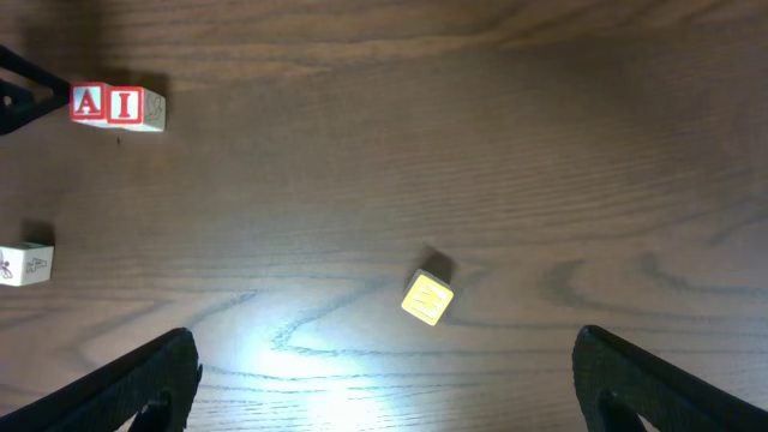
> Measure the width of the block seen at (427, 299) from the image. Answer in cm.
Roughly 3.3 centimetres.
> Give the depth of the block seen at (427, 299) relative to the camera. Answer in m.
Approximately 0.296 metres.
